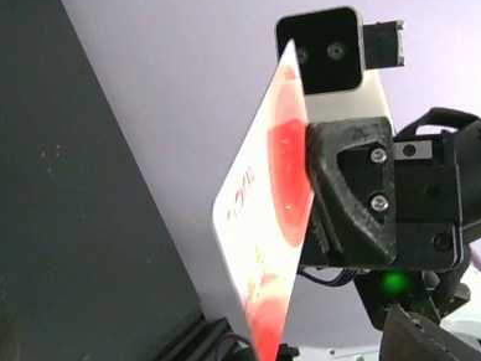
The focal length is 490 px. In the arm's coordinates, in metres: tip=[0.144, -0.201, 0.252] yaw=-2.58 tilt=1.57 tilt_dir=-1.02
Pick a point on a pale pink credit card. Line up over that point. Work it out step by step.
Pale pink credit card: pixel (263, 201)
Going straight down, the gripper lands: left of the picture
Error right in the picture ≈ -0.003 m
Error up in the picture ≈ 0.030 m
Picture right, in the arm's axes = (cos(yaw), sin(yaw)) = (cos(-2.58), sin(-2.58)) = (-0.846, -0.533)
Picture up, in the arm's axes = (-sin(yaw), cos(yaw)) = (0.533, -0.846)
Move = error right × picture right + error up × picture up = -0.003 × (-0.846, -0.533) + 0.030 × (0.533, -0.846) = (0.019, -0.024) m
New position = tip + move = (0.144, -0.201) + (0.019, -0.024) = (0.163, -0.225) m
Distance to move = √(0.019² + (-0.024)²) = 0.031 m
Already lined up (within 0.02 m)? 0.031 ≥ 0.02, so no
